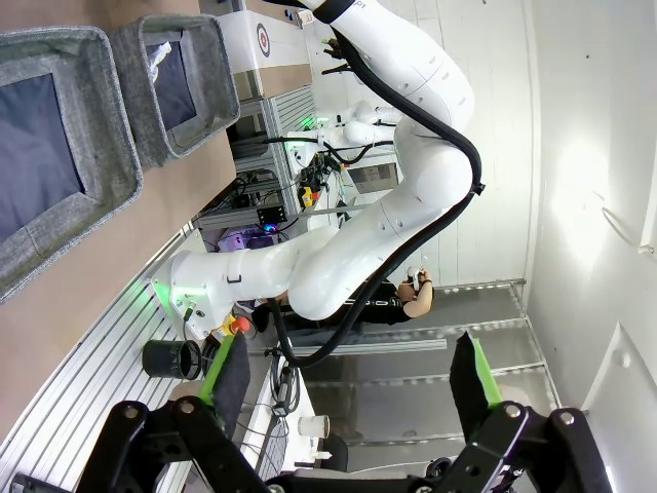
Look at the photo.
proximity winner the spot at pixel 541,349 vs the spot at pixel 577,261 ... the spot at pixel 577,261
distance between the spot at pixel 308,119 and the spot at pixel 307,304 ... 1.77 meters
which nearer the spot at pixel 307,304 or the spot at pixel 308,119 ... the spot at pixel 307,304
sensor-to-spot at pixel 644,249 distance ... 1.57 meters
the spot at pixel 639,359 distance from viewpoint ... 1.66 meters
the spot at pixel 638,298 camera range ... 1.66 meters
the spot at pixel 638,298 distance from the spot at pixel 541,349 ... 1.72 meters
